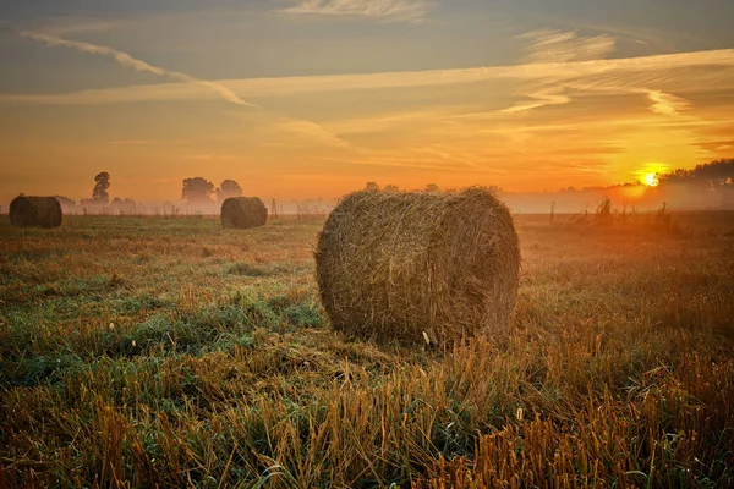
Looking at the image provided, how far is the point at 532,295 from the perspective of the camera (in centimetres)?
1023

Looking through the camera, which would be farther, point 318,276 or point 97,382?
point 318,276

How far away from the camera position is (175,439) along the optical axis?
351 centimetres

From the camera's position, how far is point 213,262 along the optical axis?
1527 cm

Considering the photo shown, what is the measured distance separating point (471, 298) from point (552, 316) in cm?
192

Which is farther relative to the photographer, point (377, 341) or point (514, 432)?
point (377, 341)

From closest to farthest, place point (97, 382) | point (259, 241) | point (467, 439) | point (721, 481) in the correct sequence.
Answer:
point (721, 481)
point (467, 439)
point (97, 382)
point (259, 241)

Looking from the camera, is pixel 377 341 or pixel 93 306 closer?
pixel 377 341

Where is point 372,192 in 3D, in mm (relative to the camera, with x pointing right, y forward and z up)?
(100, 8281, 944)

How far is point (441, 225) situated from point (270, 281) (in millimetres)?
5852

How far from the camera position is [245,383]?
203 inches

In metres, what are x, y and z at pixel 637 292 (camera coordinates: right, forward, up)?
(6.08, 10.23, -1.08)

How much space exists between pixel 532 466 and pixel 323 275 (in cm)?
554

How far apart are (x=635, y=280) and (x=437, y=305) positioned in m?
7.02

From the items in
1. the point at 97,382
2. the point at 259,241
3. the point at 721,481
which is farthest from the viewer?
the point at 259,241

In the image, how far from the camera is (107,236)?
23.2 metres

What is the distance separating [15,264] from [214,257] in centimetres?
570

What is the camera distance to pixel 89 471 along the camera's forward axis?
3227 millimetres

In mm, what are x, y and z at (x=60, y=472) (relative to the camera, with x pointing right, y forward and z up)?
(-2150, 3201, -1601)

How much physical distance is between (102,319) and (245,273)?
240 inches

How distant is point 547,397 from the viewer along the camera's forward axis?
14.6 feet

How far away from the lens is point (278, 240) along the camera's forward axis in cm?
2414

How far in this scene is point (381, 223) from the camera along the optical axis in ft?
24.6
